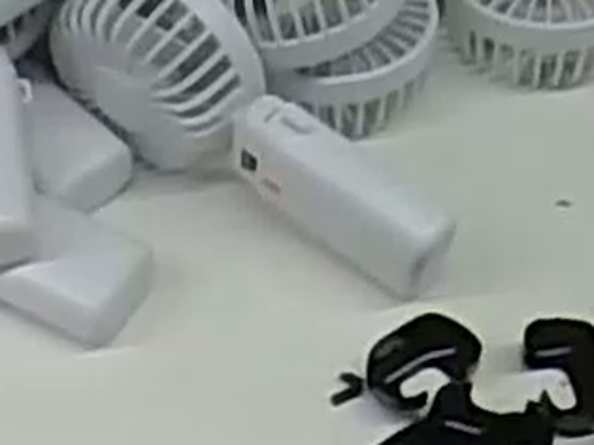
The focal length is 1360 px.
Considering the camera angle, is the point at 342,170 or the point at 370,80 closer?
the point at 342,170

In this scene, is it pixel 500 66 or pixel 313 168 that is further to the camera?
pixel 500 66

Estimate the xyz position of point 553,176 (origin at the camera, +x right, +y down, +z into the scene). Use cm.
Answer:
(10.9, -1.9, 58.6)

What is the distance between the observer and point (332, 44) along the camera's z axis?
540 mm

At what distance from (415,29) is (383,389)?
0.165 meters

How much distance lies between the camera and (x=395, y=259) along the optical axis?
512mm

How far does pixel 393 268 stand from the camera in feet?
1.690

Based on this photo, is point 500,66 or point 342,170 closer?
point 342,170

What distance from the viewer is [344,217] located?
1.708 ft

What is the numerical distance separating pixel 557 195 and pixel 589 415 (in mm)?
115

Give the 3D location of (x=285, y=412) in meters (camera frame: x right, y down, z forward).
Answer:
(-0.004, 0.070, 0.501)

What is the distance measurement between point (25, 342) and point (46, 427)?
0.125ft

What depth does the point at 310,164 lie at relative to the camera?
1.696 feet

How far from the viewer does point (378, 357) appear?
1.647ft

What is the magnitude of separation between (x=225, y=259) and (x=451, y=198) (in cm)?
9.9

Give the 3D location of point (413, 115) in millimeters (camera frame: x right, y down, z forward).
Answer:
(51, -46, 598)

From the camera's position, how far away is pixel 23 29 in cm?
56.1

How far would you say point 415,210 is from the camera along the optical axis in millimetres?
504

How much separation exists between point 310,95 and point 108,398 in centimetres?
15.3

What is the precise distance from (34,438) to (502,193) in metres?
0.219

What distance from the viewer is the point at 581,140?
0.602 meters
